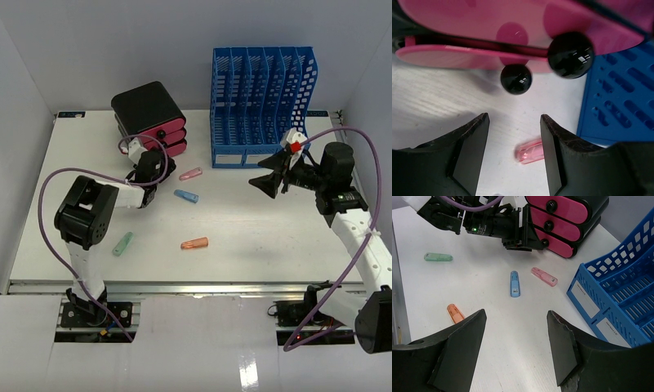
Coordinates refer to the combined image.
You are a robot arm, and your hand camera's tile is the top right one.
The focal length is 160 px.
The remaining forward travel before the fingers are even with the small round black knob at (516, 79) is 20 millimeters.
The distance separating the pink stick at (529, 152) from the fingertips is 64 millimeters.
